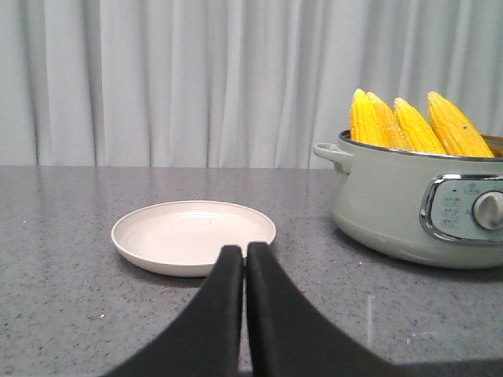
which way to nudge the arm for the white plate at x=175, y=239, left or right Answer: Left, no doubt.
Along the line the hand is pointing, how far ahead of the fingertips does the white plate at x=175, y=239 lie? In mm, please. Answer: 323 millimetres along the approach axis.
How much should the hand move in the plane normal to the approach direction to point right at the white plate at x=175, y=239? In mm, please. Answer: It's 79 millimetres left and 186 millimetres down in the gripper's frame.
